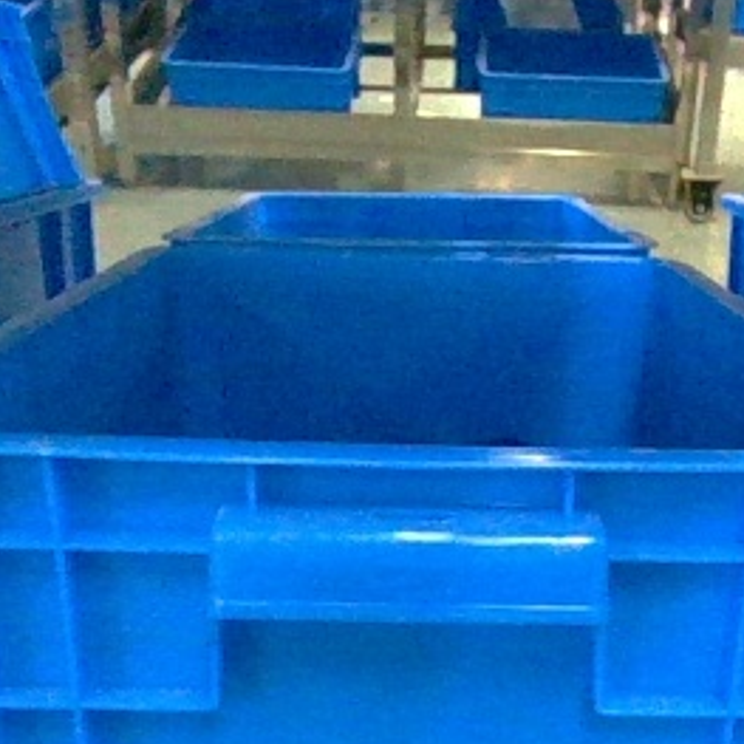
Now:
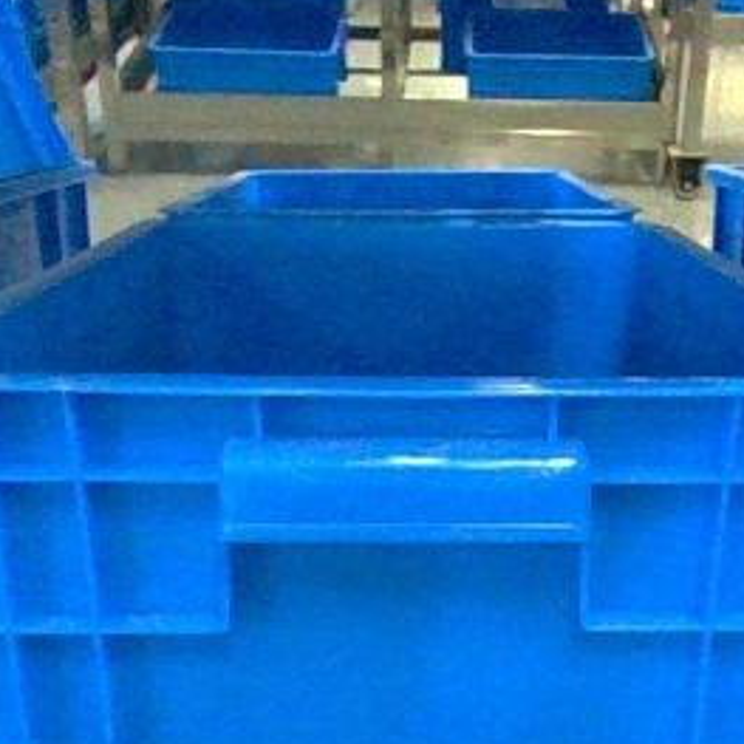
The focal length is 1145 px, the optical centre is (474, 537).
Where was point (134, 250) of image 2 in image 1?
[134, 282]
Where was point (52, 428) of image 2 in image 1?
[31, 492]
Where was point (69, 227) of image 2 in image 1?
[73, 247]
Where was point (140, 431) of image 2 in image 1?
[125, 498]
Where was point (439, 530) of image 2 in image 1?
[445, 610]
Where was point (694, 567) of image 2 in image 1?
[716, 649]
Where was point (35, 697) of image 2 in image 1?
out of view
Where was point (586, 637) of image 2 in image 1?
[600, 722]
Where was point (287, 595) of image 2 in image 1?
[280, 672]
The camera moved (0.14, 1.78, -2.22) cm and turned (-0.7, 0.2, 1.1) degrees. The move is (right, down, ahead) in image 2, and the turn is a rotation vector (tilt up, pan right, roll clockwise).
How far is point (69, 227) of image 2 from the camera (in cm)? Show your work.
Same point in image 1: (73, 247)
Lens distortion: small
Without the rotation = (73, 247) rotated by (0.7, -0.2, -1.1) degrees = (62, 240)
Shift in y = 240 - 227 = 13 px
Pixels from centre = 240 - 537 = -297 px
Depth = (focal length · move down - pixels from centre · move ahead) / shift = (1145 · 1.78 - (-297) · (-2.22)) / 13 = (2038.1 - 659.34) / 13 = 1378.76 / 13 = 106.1 cm
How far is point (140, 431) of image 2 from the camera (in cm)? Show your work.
Same point in image 1: (125, 498)
Lens distortion: small
Without the rotation = (125, 498) rotated by (0.7, -0.2, -1.1) degrees = (120, 491)
Shift in y = 491 - 431 = 60 px
Pixels from centre = 491 - 537 = -46 px
Depth = (focal length · move down - pixels from centre · move ahead) / shift = (1145 · 1.78 - (-46) · (-2.22)) / 60 = (2038.1 - 102.12) / 60 = 1935.98 / 60 = 32.3 cm
